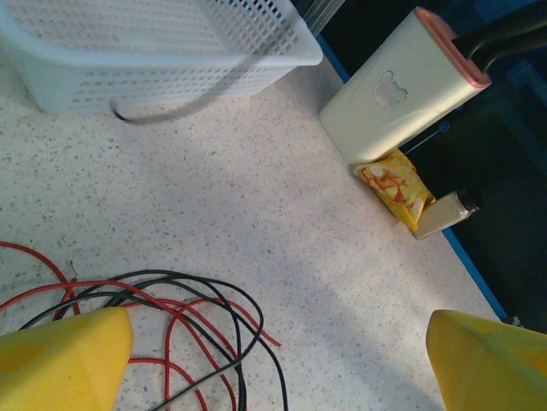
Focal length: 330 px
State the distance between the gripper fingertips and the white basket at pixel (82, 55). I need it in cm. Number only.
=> 21.4
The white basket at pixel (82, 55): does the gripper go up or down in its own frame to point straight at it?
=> up
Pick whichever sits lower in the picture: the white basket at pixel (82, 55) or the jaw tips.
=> the jaw tips
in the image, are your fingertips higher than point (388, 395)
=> yes
